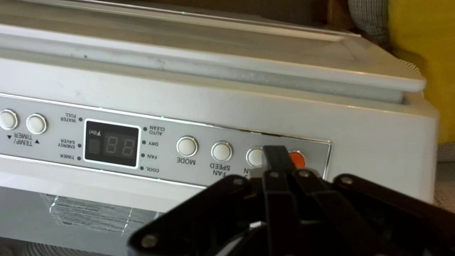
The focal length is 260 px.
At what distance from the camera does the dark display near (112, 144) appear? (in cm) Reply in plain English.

From the lens, the dark display near (112, 144) is about 19.5 centimetres away.

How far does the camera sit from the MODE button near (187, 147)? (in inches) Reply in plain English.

Relative to the camera, the MODE button near (187, 147) sits at a depth of 7.5 inches.

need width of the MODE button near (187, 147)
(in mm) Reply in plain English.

The width of the MODE button near (187, 147) is 16 millimetres.

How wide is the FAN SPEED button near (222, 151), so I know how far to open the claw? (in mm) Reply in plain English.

Measured across, the FAN SPEED button near (222, 151) comes to 16 millimetres.

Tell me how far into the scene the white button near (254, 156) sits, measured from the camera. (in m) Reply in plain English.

From where the picture was taken, the white button near (254, 156) is about 0.190 metres away.

